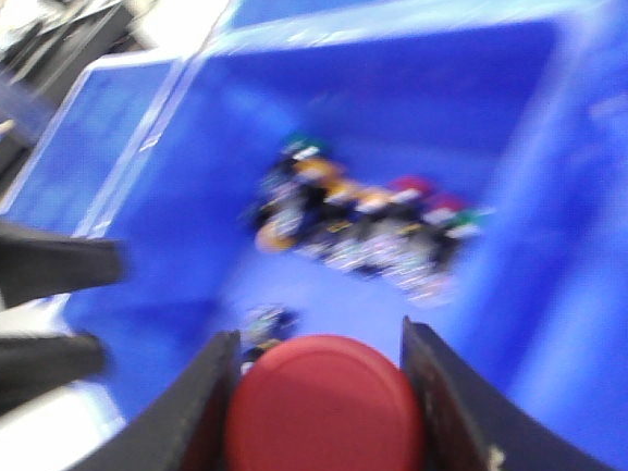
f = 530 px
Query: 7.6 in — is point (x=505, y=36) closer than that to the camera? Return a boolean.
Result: False
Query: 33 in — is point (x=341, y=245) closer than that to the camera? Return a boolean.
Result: True
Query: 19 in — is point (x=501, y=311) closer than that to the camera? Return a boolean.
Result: True
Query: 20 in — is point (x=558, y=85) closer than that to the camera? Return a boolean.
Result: True
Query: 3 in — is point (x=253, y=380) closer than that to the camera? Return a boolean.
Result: False
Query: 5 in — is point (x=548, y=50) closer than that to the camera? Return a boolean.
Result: False
